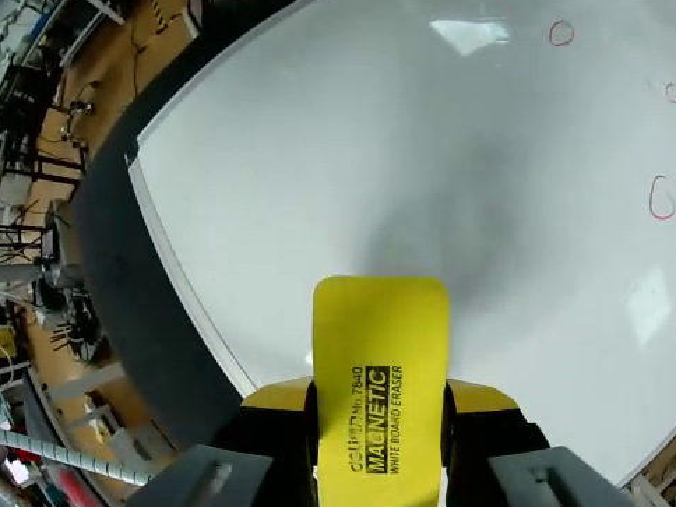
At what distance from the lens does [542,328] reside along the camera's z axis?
5.94 inches

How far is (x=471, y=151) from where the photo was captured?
16.1cm

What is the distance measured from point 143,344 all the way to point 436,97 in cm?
32.0

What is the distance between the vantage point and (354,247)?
17.8 cm

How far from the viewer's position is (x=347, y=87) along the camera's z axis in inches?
7.04

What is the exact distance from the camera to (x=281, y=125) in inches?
7.47

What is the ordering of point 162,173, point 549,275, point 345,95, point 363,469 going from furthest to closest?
point 162,173 → point 345,95 → point 549,275 → point 363,469

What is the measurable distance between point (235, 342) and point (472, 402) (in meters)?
0.172

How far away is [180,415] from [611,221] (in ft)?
1.288

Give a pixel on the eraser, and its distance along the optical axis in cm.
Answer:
(380, 395), 8.6 cm

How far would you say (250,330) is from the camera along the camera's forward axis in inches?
7.73

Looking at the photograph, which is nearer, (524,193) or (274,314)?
(524,193)

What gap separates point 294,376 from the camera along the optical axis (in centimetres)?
19.0

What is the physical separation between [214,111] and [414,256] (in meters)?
0.191

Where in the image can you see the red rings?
[662, 197]

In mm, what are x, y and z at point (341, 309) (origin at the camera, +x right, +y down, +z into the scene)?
(1, 18, 94)

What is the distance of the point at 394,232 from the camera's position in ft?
0.567

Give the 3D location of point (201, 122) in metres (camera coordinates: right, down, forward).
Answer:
(-0.115, -0.106, 0.207)

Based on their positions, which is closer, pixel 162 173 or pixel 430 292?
pixel 430 292
